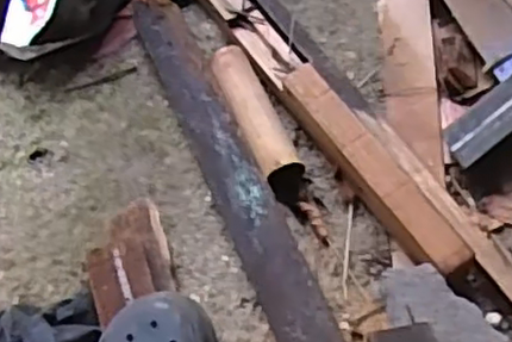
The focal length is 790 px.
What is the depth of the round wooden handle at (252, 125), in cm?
92.9
